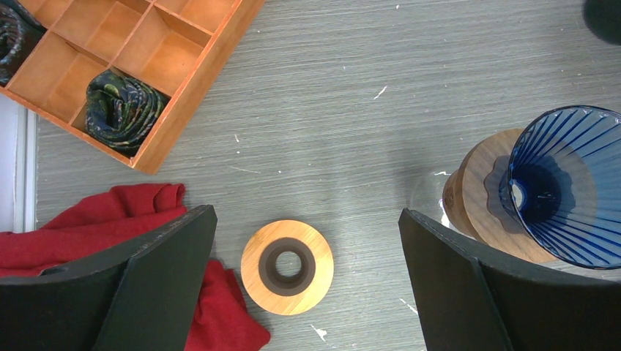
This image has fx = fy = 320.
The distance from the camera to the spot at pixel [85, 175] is 14.9 in.
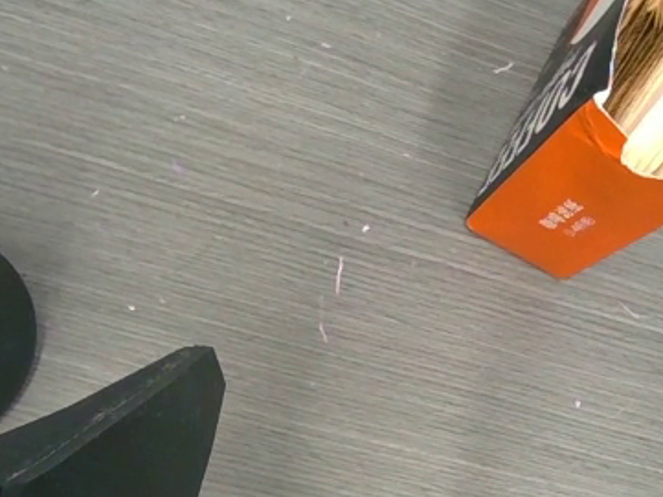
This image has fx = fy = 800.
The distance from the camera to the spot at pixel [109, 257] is 13.4 in.
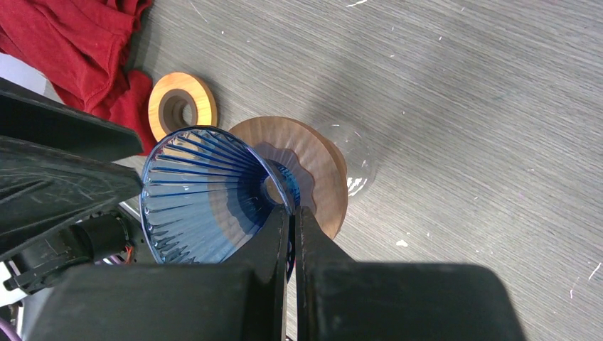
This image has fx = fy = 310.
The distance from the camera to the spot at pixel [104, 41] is 14.4 in.
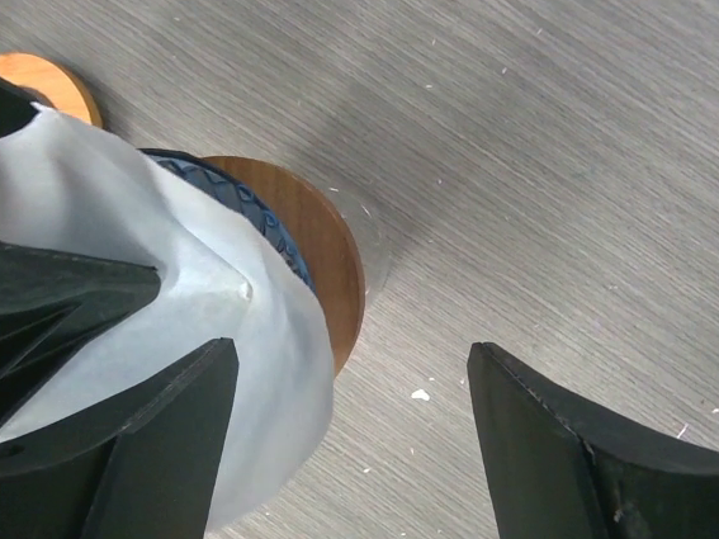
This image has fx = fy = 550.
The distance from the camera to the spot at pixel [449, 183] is 12.7 in.
